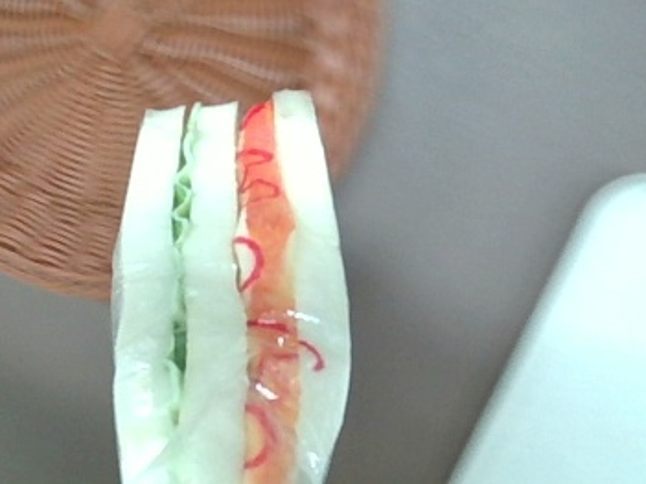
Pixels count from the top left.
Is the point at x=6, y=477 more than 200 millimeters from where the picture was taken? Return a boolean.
True
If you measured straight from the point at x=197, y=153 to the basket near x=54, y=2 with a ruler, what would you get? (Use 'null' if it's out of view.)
272 millimeters
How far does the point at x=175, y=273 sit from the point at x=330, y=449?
54 millimeters
